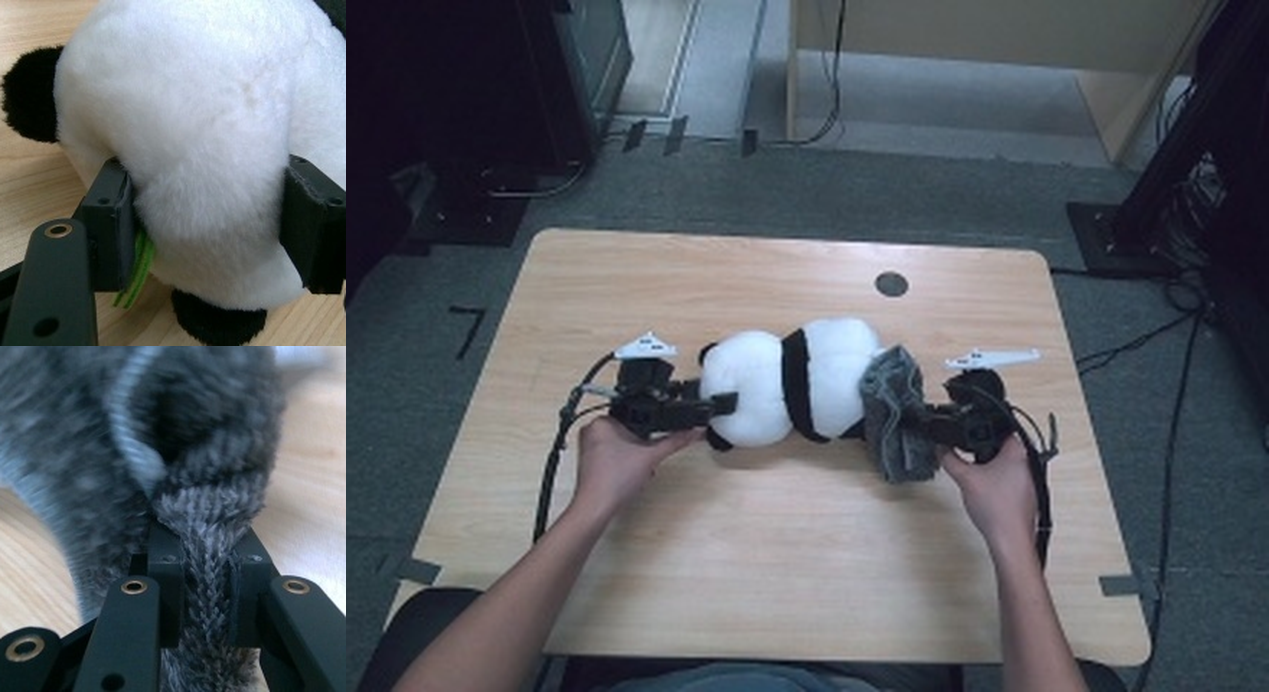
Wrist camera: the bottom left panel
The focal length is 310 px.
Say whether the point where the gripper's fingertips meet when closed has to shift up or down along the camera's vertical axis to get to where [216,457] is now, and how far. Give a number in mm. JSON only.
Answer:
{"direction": "up", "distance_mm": 22}

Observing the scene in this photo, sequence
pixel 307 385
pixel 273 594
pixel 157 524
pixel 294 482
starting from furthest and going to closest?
1. pixel 307 385
2. pixel 294 482
3. pixel 157 524
4. pixel 273 594

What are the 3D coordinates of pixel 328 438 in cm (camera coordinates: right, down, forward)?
(9.4, -4.9, 19.1)

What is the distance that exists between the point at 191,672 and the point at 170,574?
32 mm

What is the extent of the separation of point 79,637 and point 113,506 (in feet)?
0.156

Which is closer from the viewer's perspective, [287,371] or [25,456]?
[25,456]

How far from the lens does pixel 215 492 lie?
83mm

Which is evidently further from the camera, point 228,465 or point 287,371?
point 287,371

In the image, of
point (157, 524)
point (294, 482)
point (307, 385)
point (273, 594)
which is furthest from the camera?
point (307, 385)

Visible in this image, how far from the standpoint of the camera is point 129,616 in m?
0.061

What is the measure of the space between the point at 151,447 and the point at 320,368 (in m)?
0.188

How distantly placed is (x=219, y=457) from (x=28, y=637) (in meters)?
0.060

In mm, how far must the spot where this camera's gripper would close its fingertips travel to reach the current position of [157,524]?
24

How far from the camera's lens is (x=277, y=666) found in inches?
2.68

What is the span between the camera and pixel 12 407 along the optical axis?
3.52 inches

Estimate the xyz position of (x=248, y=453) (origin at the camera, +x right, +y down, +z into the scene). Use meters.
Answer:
(0.020, -0.017, 0.082)

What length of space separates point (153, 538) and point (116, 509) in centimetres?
2.4

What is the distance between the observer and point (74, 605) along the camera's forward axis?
19.1 centimetres

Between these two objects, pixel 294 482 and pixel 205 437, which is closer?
pixel 205 437

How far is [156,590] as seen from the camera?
6.9cm

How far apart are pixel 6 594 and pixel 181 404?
0.621 ft

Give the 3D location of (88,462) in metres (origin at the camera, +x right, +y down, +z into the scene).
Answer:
(-0.026, -0.017, 0.095)

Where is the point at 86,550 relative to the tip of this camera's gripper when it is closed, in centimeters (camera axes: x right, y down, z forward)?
(-4.1, 0.5, 0.6)

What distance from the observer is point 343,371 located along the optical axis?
209mm

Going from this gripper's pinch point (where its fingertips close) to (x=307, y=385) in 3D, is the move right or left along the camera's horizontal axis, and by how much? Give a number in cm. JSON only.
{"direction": "right", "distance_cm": 8.3}

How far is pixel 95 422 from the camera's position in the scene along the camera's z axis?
90mm

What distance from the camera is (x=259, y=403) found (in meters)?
0.080
